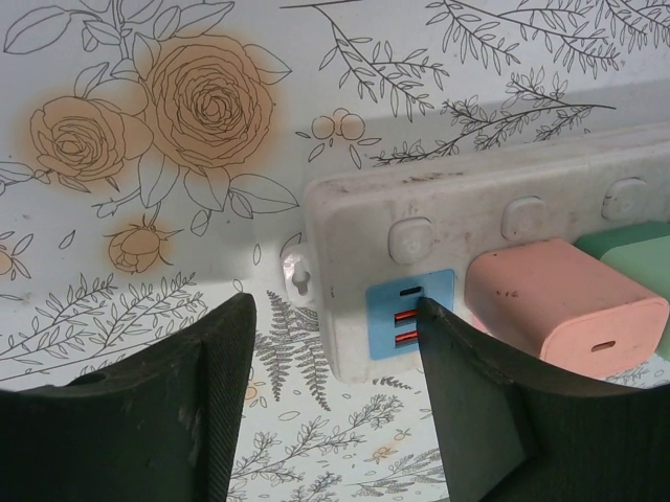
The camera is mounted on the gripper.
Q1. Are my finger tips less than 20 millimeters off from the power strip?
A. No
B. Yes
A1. A. No

